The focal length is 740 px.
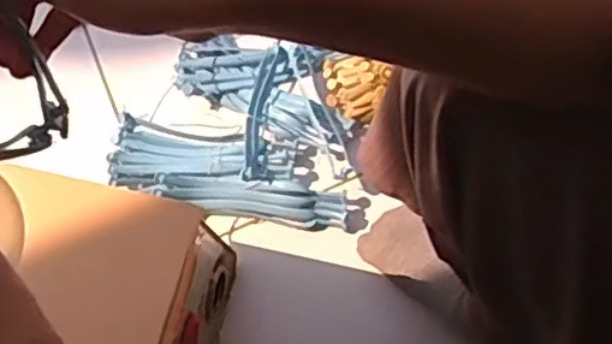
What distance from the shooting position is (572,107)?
1.230 feet

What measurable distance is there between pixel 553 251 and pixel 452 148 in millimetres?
91

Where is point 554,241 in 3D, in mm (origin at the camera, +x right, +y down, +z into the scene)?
(147, 41, 433)

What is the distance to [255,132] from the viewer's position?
2.562 feet

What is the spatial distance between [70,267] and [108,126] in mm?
302

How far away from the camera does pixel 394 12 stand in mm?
341

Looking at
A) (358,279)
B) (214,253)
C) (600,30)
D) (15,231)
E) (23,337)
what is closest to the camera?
(23,337)

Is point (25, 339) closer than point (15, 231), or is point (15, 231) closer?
point (25, 339)

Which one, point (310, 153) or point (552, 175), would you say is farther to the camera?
point (310, 153)

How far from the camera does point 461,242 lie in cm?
44.8

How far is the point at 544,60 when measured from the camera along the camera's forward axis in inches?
14.09

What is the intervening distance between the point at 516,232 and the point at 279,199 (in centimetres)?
35.4

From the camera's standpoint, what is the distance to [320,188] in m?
0.77

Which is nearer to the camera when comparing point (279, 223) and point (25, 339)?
point (25, 339)

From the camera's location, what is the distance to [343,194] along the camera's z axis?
0.75 meters

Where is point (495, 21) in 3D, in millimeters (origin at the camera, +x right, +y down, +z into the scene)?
(89, -70, 346)

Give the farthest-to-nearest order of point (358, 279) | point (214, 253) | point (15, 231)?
1. point (358, 279)
2. point (214, 253)
3. point (15, 231)

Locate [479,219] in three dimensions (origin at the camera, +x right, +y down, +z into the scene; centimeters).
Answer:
(10.3, 2.8, 43.8)

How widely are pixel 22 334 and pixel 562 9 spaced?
275mm

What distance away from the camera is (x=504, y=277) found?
455 millimetres

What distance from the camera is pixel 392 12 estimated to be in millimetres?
341

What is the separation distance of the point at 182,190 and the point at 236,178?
0.06 m

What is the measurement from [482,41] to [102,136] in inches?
21.43
